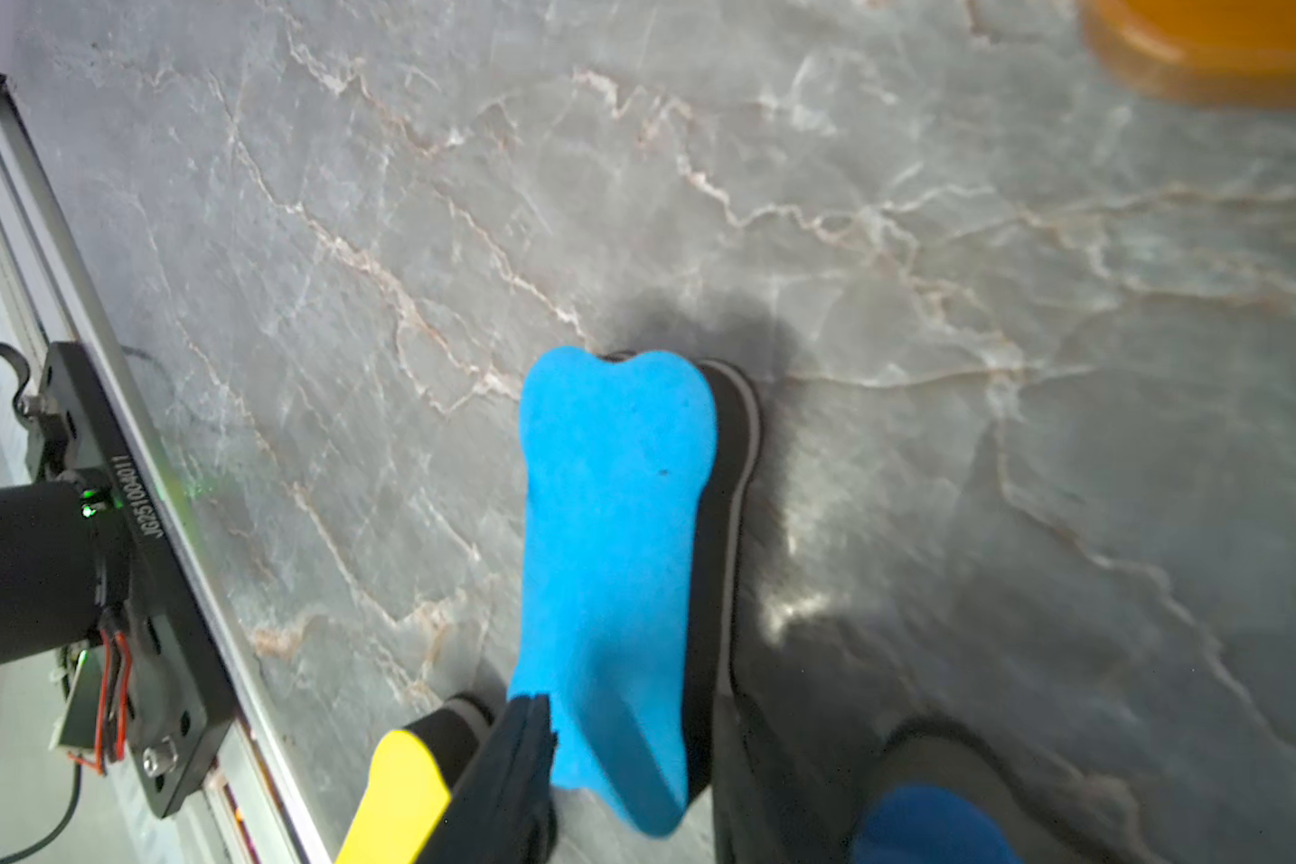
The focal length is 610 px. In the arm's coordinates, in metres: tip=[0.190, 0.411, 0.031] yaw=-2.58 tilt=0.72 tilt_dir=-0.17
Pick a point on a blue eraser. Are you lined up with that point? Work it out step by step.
Blue eraser: pixel (616, 424)
Going straight down, the gripper lands at: (626, 737)
Offset right in the image ≈ 0.000 m
Offset up in the image ≈ 0.046 m
Image right, in the arm's axes = (cos(yaw), sin(yaw)) = (cos(-2.58), sin(-2.58)) = (-0.846, -0.533)
Image up, in the arm's axes = (-sin(yaw), cos(yaw)) = (0.533, -0.846)
Move = offset right * image right + offset up * image up = 0.000 * (-0.846, -0.533) + 0.046 * (0.533, -0.846) = (0.025, -0.039) m
New position = tip + move = (0.190, 0.411) + (0.025, -0.039) = (0.215, 0.372) m
Distance to move = sqrt(0.025^2 + (-0.039)^2) = 0.046 m
Lined up (within 0.02 m)? 0.046 >= 0.02, so no
